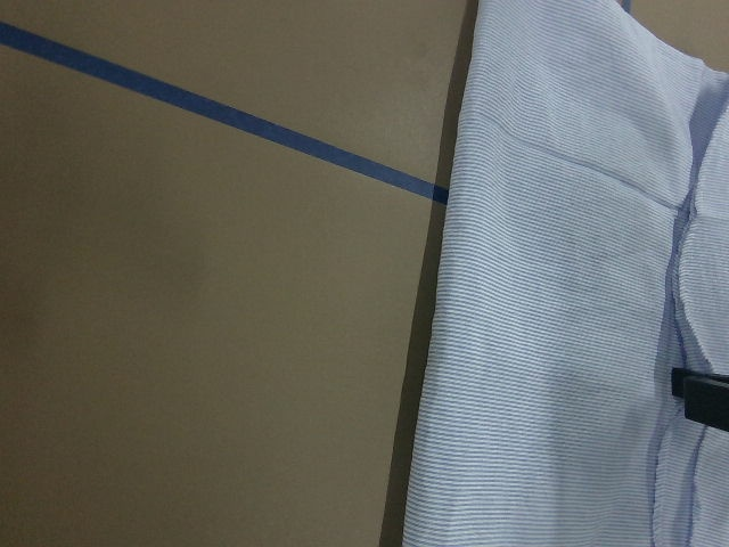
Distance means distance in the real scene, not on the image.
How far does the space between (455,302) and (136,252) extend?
0.577 ft

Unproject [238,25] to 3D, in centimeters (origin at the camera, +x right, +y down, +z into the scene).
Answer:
(-6.7, -13.4, 28.2)

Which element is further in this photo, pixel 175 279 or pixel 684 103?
pixel 684 103

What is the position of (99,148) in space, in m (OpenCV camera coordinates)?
(-0.125, -0.060, 0.249)

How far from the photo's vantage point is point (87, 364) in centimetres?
24.0

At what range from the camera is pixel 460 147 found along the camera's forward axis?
1.059 feet

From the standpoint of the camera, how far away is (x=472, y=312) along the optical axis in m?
0.319

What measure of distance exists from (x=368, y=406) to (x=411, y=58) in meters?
0.212

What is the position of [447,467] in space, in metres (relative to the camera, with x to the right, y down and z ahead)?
(0.047, 0.110, 0.305)

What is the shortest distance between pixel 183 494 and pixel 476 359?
17.5cm

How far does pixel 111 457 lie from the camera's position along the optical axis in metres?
0.241

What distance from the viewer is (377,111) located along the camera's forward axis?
31.5cm

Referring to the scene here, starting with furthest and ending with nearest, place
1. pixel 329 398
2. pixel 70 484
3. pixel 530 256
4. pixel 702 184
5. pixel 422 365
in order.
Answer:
pixel 702 184
pixel 530 256
pixel 422 365
pixel 329 398
pixel 70 484

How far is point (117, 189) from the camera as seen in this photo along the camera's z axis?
25.1cm

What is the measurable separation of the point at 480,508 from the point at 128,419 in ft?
0.669

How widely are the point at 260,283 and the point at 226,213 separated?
40 millimetres

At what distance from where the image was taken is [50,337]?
0.770ft

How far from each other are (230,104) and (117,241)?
0.299ft

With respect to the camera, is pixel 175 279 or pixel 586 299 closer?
pixel 175 279

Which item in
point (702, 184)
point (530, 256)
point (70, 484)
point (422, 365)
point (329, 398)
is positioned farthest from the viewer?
point (702, 184)

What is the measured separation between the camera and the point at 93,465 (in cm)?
23.8

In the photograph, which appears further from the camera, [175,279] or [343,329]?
[343,329]

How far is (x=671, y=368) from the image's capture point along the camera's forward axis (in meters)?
0.394
